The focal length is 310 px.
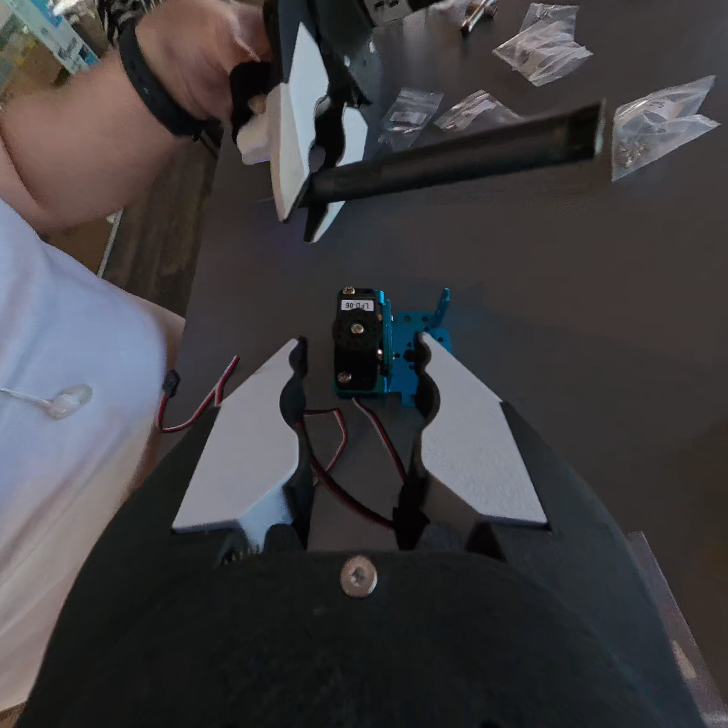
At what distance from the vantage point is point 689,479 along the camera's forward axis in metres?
0.123

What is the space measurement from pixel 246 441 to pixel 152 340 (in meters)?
0.214

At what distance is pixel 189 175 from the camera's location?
2.322 meters

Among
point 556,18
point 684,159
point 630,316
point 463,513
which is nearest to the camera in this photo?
point 463,513

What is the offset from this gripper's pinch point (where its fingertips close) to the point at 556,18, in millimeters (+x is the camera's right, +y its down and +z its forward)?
(151, -256, 84)

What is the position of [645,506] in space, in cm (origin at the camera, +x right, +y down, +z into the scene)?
(11.4, 5.8, 12.4)

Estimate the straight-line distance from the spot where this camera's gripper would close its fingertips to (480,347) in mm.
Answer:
67

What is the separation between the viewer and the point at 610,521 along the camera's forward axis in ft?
0.202

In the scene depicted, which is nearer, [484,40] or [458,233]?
[458,233]

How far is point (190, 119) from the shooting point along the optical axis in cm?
24.4

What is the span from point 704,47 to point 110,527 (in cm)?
37.7

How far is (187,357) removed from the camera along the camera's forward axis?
0.746 ft

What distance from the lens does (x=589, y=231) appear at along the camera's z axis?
17.2 centimetres

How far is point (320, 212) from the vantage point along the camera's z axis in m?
0.183

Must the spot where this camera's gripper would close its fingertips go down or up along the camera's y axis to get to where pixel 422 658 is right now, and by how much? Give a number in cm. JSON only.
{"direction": "down", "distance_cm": 5.3}

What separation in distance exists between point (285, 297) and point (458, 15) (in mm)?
310

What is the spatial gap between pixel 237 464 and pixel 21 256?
0.244 metres

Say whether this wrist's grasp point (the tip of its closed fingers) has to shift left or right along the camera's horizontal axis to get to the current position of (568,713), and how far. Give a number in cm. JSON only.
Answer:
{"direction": "right", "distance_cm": 2.7}

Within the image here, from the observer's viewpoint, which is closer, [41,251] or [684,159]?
[684,159]

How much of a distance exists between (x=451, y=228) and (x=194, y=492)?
0.202 m

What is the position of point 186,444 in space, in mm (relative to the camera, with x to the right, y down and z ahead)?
(-46, 21, 79)

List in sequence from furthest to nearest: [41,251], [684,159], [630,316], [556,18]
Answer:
[556,18], [41,251], [684,159], [630,316]

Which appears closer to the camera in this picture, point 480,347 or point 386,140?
point 480,347

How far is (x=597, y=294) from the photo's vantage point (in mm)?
159

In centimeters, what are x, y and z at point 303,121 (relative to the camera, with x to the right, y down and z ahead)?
(-3.2, -13.0, 16.4)

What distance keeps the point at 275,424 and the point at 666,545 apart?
6.10 inches

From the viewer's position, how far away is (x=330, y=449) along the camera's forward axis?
171 millimetres
